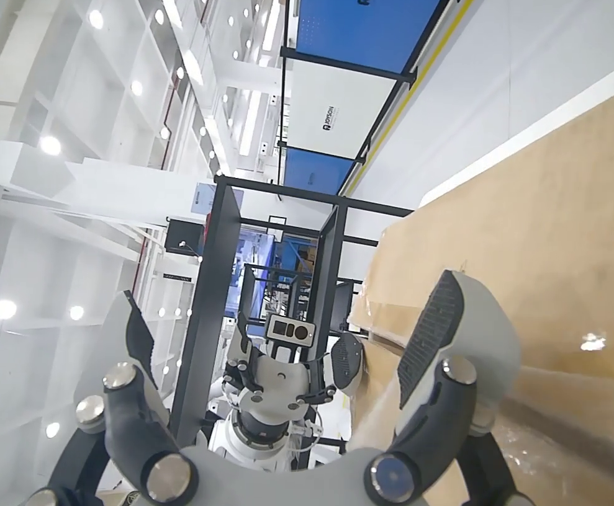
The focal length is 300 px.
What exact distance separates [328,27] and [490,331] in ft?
7.909

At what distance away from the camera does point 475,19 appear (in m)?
1.750

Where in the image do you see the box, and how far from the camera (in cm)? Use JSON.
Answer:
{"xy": [590, 230], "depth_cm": 10.8}

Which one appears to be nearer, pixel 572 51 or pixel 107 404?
pixel 107 404

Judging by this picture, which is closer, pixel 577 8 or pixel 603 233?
pixel 603 233

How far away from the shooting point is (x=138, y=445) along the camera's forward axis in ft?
0.203

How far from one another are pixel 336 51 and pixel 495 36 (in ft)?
3.382

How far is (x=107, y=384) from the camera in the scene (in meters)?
0.073

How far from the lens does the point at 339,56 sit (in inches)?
85.94

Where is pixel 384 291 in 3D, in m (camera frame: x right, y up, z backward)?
(0.075, -0.042, -0.300)

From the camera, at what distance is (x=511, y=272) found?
5.63 inches

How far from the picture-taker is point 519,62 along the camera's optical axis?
4.322ft

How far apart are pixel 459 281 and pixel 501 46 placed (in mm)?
1932

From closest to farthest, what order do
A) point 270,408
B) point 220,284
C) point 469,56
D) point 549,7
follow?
1. point 270,408
2. point 220,284
3. point 549,7
4. point 469,56

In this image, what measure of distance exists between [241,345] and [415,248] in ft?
0.572

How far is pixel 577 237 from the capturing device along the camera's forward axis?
0.113 meters

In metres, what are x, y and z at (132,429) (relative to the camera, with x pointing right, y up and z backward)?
(-0.039, -0.040, -0.064)

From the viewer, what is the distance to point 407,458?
6.0cm
